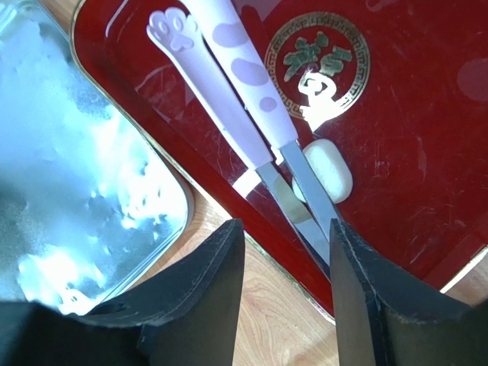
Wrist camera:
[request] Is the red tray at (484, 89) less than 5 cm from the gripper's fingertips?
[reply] No
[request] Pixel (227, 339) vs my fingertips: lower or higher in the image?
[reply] Lower
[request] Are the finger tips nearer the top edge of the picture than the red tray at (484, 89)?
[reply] No
